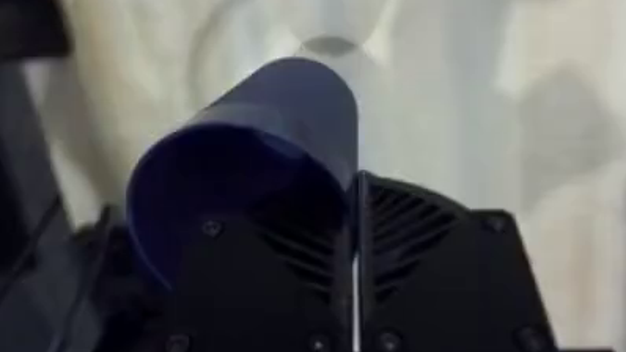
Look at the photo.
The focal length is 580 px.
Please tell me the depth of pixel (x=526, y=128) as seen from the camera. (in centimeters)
33.6 centimetres
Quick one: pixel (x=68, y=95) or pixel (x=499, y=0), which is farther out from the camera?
pixel (x=68, y=95)
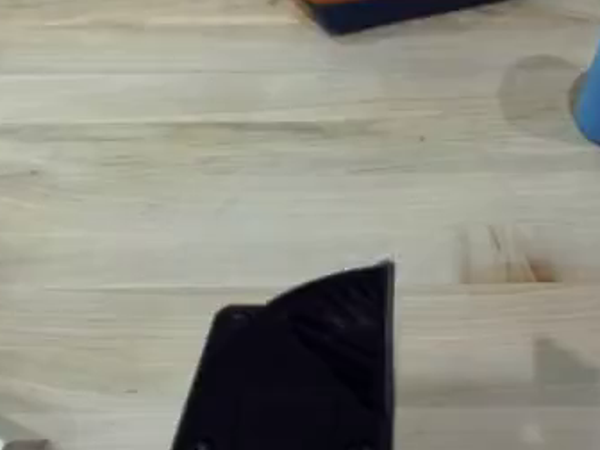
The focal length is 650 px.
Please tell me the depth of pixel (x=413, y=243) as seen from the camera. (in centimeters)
50.1 centimetres
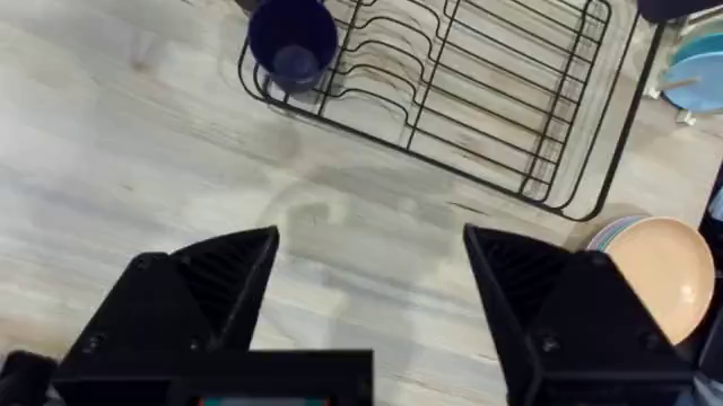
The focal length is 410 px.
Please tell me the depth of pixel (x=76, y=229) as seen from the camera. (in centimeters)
43.9 centimetres
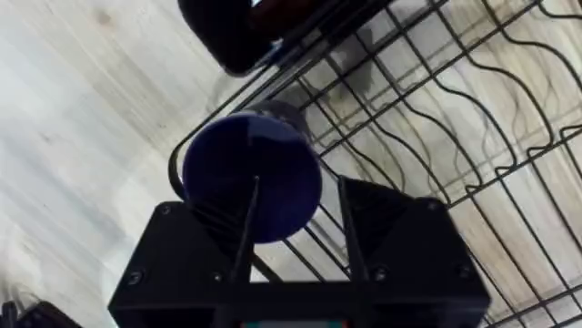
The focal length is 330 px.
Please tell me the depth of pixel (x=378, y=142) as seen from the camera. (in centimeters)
29.5 centimetres
